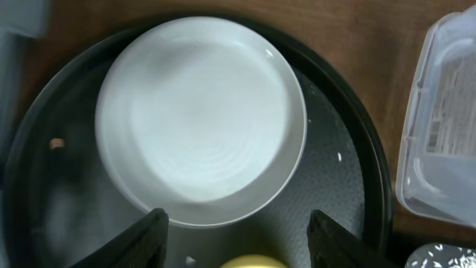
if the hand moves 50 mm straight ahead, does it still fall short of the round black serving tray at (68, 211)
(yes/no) Yes.
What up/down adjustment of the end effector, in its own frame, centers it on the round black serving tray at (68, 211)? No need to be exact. Down 101 mm.
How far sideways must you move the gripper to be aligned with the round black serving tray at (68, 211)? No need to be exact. Left 169 mm.
